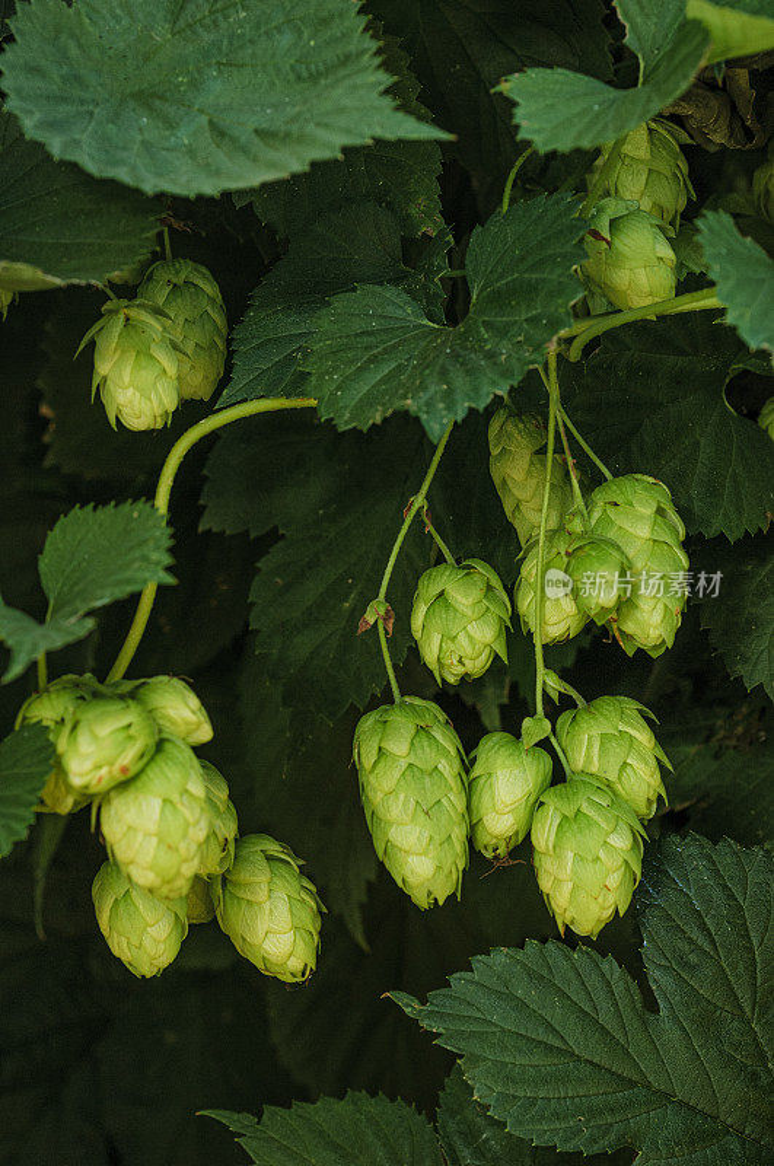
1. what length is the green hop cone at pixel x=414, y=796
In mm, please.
Around 41 mm.
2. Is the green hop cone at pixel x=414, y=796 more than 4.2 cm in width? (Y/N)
N.
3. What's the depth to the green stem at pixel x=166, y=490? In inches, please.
Around 13.4 in.
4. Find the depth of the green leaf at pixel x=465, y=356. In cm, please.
Around 31.2 cm.
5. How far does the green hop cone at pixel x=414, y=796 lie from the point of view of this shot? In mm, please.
Around 323 mm.
